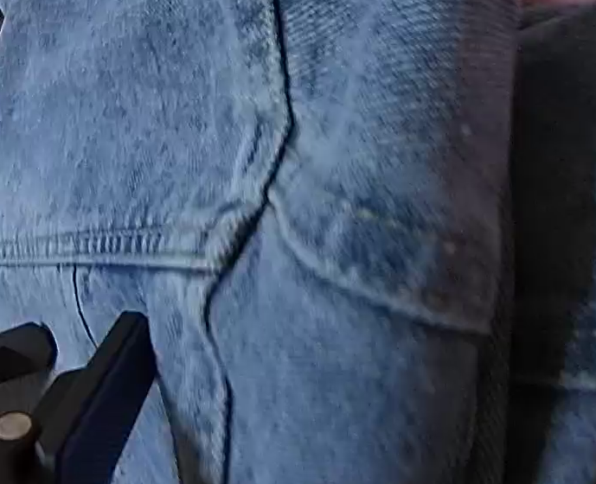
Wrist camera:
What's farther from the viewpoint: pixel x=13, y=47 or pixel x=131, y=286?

Pixel x=13, y=47

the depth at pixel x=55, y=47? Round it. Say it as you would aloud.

Seventeen centimetres

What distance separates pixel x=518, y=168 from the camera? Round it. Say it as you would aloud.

Seven centimetres

